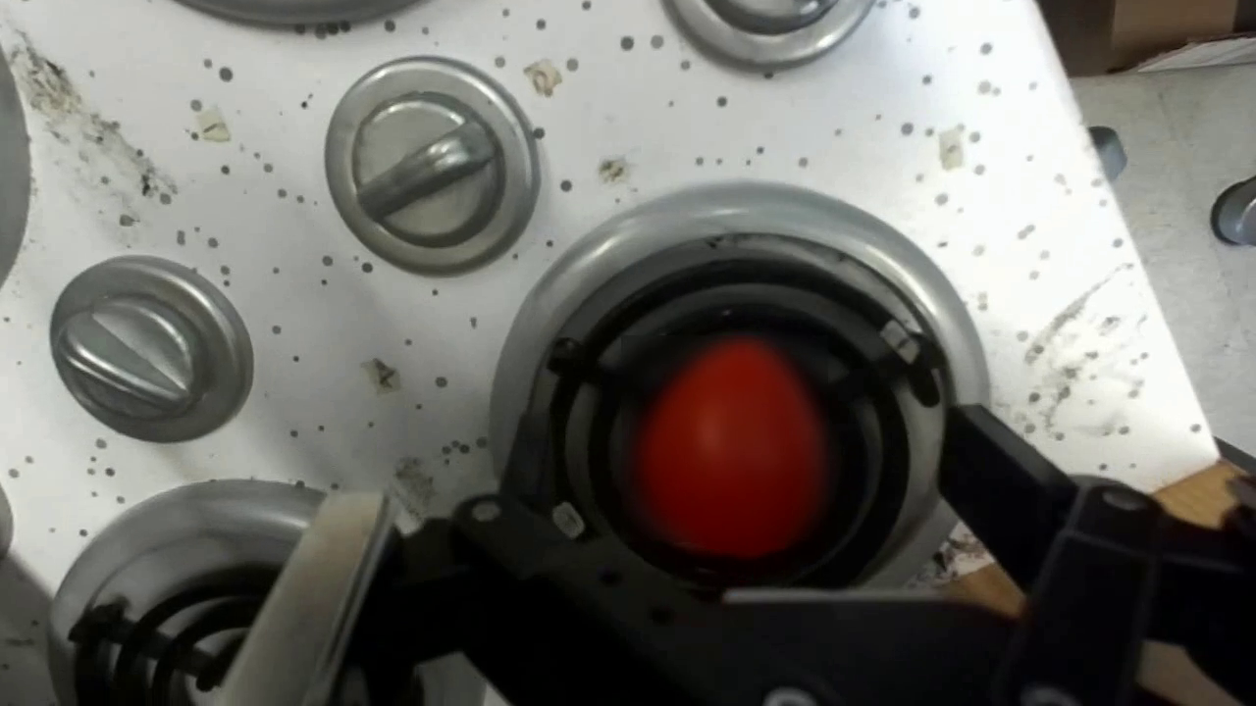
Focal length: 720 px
If the wrist camera were aimed at the knob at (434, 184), which way should it pan to aim at the burner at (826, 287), right or left?

right

Which side of the burner, left or right in the camera view, faces away from the knob?

right

